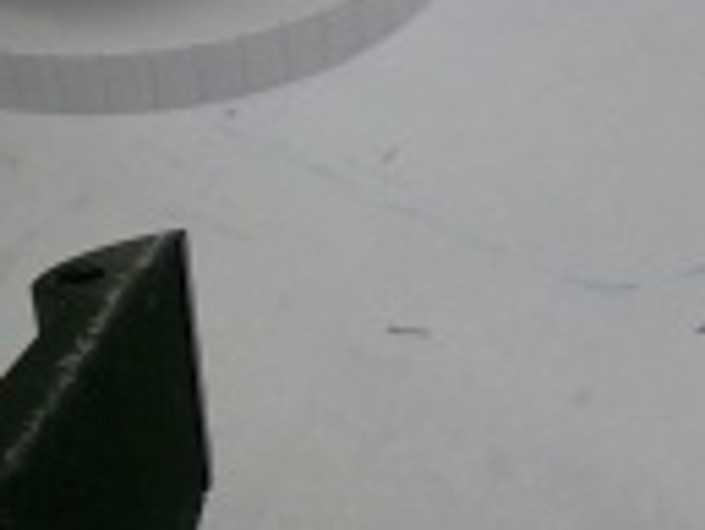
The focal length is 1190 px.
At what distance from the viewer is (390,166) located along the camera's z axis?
255 mm

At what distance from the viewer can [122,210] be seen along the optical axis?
0.25m

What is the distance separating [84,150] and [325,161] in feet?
0.17

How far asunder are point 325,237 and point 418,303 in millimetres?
26

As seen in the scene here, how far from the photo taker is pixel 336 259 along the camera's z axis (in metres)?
0.23

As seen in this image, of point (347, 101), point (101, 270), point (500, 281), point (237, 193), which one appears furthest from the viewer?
point (347, 101)

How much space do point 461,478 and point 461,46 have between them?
0.13 m

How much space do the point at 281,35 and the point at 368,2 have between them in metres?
0.03

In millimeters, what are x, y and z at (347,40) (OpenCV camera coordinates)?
(0, -51, 281)

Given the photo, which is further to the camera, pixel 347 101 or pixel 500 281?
pixel 347 101

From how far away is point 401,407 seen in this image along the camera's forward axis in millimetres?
206

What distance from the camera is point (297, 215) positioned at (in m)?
0.24

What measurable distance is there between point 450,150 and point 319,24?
4.4 centimetres

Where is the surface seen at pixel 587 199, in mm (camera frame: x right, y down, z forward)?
(49, -14, 245)

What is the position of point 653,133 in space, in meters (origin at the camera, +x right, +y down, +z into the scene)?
(0.067, -0.029, 0.261)

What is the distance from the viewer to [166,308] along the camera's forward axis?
113 mm

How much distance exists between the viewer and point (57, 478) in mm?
84

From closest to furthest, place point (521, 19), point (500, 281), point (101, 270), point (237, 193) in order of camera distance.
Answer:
point (101, 270) < point (500, 281) < point (237, 193) < point (521, 19)

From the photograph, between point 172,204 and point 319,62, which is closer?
point 172,204

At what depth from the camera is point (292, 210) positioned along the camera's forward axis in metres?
0.24

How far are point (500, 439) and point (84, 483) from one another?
121 millimetres

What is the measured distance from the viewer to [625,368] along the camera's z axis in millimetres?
211

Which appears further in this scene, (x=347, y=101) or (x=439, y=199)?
(x=347, y=101)
